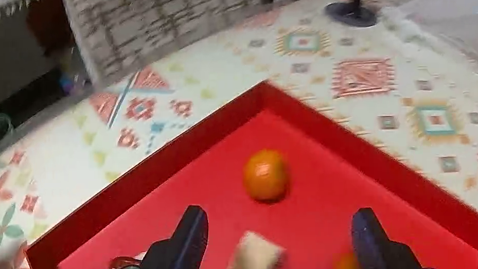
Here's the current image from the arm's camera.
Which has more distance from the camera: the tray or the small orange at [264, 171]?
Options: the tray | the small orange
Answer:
the tray
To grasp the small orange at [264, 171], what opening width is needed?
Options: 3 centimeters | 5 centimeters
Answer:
3 centimeters
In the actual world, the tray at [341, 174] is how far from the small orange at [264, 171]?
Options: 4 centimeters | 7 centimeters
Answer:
7 centimeters
